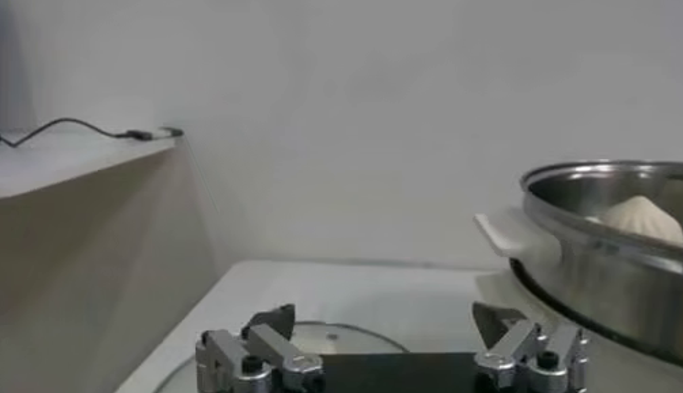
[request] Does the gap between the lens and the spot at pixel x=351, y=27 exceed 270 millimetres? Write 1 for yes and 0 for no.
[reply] 1
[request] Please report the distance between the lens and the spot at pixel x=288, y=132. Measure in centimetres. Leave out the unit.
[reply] 71.3
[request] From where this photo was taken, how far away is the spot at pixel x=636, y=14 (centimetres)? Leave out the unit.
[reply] 58.7
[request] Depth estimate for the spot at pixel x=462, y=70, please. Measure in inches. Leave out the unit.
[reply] 25.4
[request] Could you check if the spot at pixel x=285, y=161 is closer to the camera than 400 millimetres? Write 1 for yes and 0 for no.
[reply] 0
